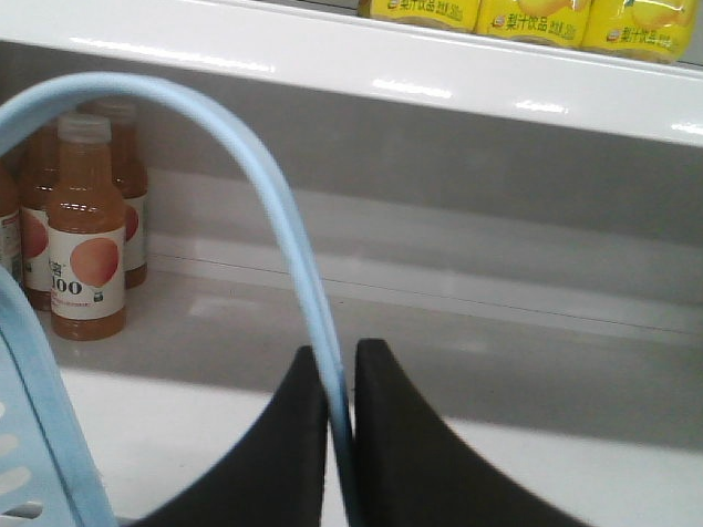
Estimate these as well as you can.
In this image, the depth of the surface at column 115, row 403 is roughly 40.6 centimeters.
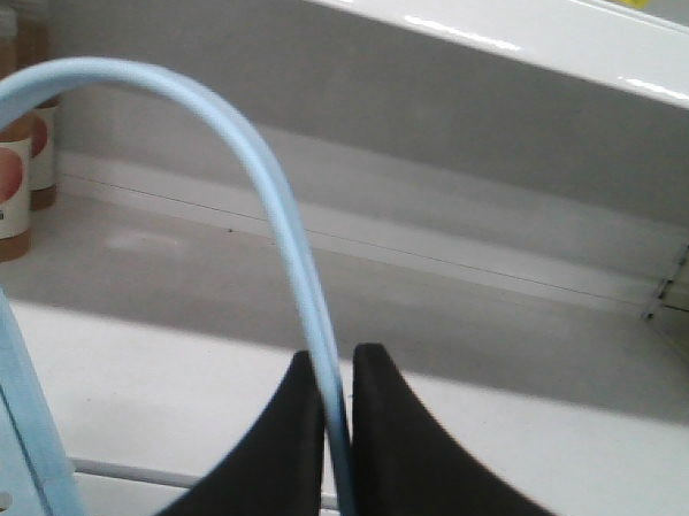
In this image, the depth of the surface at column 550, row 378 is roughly 53.9 centimeters.
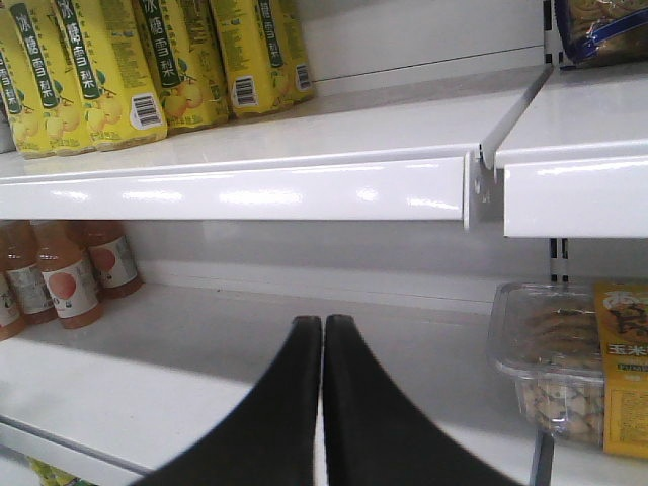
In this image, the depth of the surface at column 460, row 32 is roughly 52.4 centimeters.
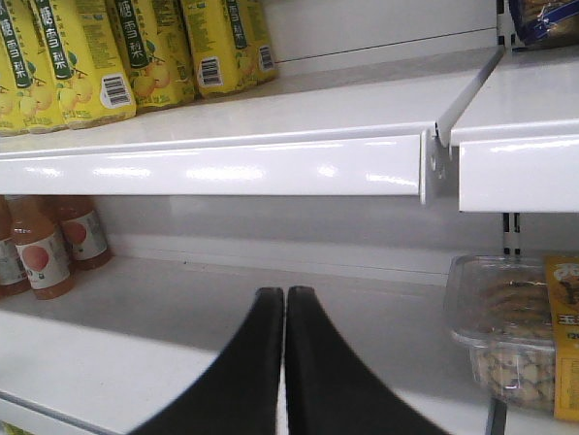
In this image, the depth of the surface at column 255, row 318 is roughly 9.7 centimeters.
